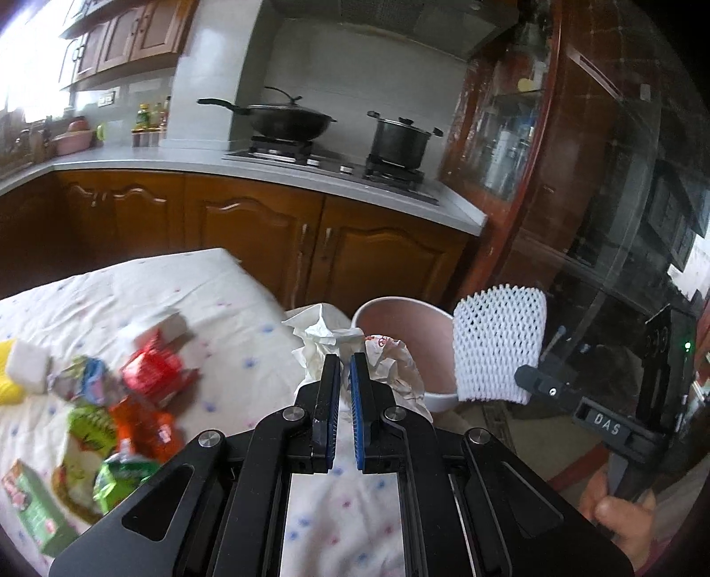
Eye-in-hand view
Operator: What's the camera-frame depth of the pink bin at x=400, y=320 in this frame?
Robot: 0.46 meters
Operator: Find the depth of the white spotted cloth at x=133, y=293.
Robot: 0.33 meters
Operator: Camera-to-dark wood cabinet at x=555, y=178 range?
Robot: 0.52 meters
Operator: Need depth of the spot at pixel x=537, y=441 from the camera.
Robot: 0.98 meters
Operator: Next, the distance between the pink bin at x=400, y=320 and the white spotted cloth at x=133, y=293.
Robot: 0.44 meters
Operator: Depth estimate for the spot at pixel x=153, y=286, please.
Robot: 0.35 meters
